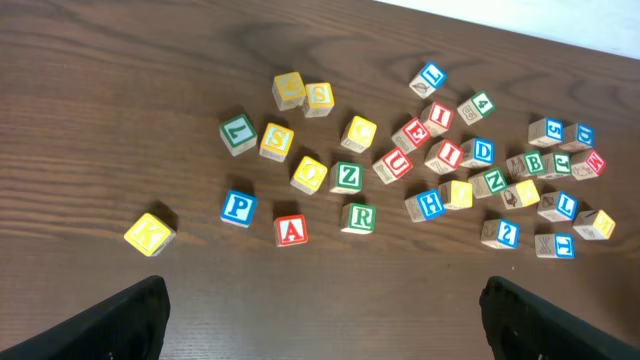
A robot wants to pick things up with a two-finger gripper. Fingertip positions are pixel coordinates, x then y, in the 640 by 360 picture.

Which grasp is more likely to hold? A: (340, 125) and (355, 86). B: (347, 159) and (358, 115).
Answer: B

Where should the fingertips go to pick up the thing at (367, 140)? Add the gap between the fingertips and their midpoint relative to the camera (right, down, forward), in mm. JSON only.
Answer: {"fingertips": [[336, 129], [373, 146]], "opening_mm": 52, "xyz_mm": [41, -53, 401]}

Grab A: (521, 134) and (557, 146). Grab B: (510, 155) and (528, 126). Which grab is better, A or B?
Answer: A

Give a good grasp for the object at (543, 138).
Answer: [[527, 122], [549, 150]]

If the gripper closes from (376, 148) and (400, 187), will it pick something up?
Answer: Yes

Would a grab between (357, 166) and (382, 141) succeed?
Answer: No

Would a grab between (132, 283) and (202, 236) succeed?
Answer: No

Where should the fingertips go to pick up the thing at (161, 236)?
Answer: [[133, 218], [175, 252]]

